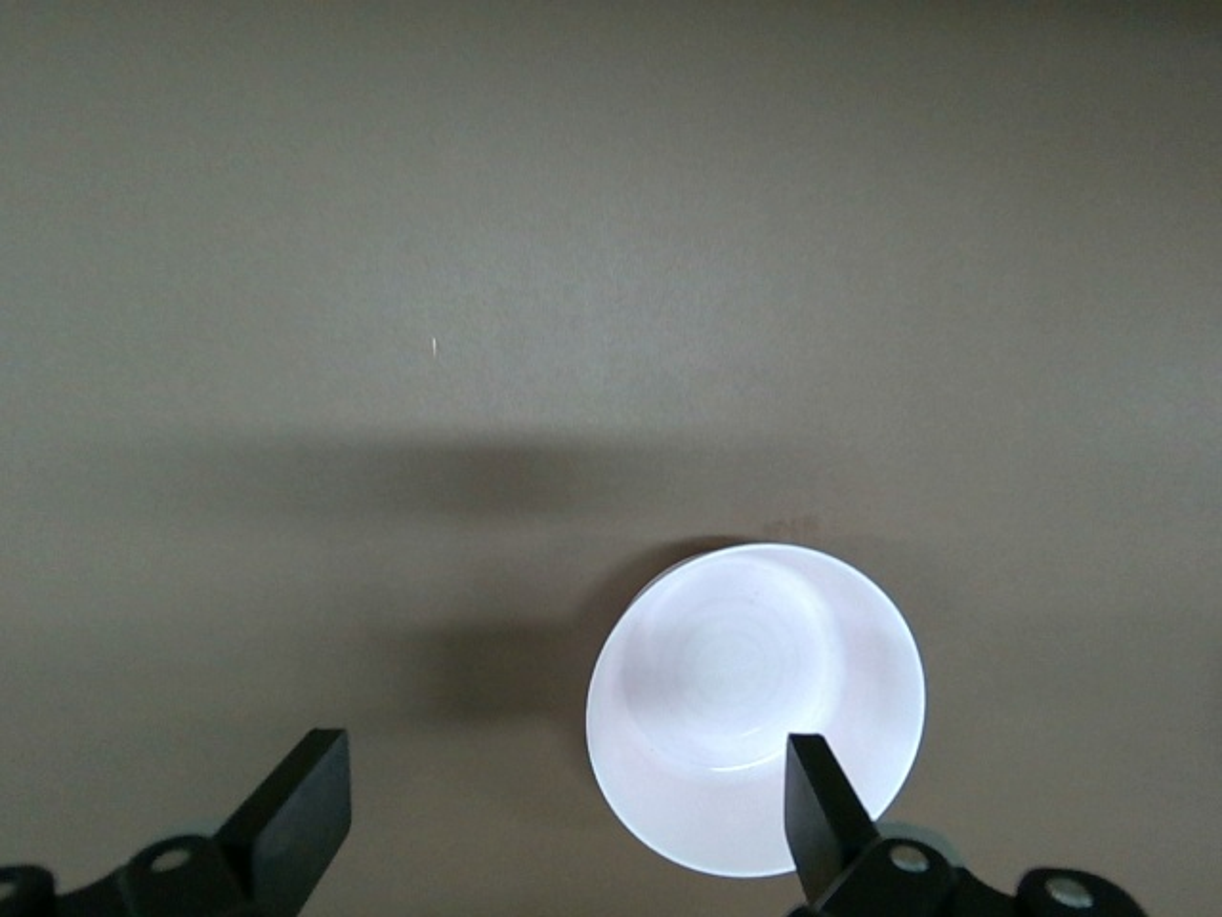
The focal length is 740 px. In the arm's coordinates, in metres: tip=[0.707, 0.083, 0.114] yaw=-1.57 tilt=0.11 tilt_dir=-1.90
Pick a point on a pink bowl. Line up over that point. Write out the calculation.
Pink bowl: pixel (755, 709)
Going straight down, the gripper lands at: (558, 590)
Error right in the image ≈ 0.078 m
Error up in the image ≈ -0.053 m
Image right, in the arm's axes = (cos(yaw), sin(yaw)) = (cos(-1.57), sin(-1.57)) = (0.001, -1.000)
Image up, in the arm's axes = (-sin(yaw), cos(yaw)) = (1.000, 0.001)
Move = error right · image right + error up · image up = 0.078 · (0.001, -1.000) + (-0.053) · (1.000, 0.001) = (-0.053, -0.078) m
New position = tip + move = (0.707, 0.083) + (-0.053, -0.078) = (0.654, 0.005) m
Distance to move = √((-0.053)² + (-0.078)²) = 0.094 m
Lined up to begin with (within 0.02 m)? 0.094 ≥ 0.02, so no
